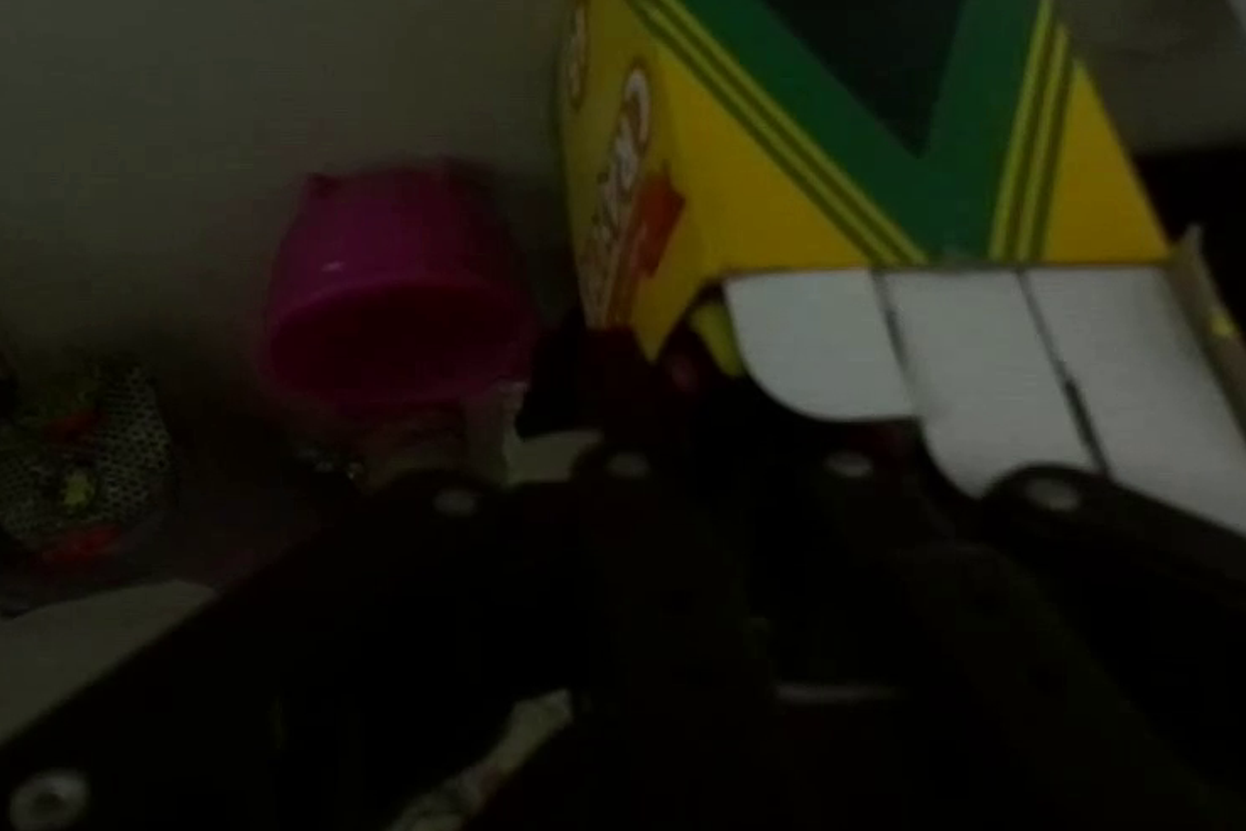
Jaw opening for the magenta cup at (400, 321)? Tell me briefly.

4.9 centimetres

